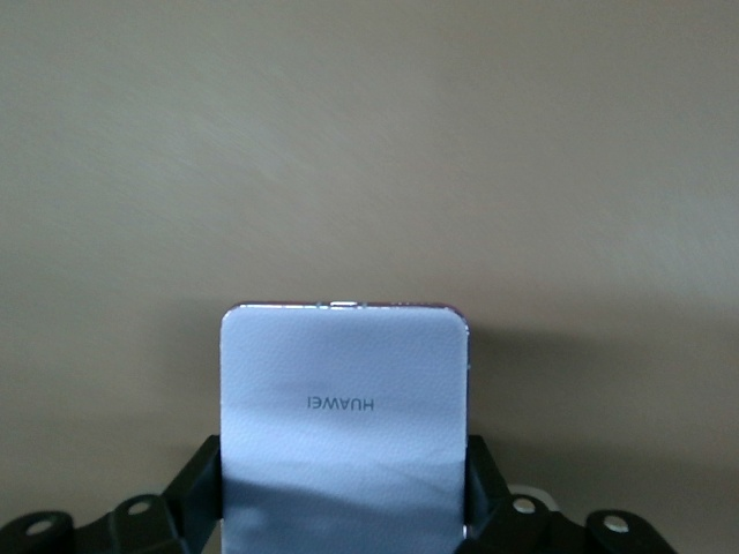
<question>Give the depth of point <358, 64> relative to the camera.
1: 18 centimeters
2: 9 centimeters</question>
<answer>1</answer>
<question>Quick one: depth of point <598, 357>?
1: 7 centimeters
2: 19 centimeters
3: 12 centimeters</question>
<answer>2</answer>
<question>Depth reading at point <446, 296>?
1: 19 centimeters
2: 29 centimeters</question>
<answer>1</answer>
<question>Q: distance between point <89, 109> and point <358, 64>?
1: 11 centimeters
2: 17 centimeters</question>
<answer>1</answer>
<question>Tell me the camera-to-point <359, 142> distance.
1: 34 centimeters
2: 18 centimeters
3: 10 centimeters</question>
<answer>2</answer>
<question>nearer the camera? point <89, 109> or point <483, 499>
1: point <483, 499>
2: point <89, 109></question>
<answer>1</answer>
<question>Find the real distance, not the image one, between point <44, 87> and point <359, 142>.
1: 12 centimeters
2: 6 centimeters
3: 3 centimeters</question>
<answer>1</answer>
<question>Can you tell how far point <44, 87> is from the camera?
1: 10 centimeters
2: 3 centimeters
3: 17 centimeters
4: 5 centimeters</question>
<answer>3</answer>
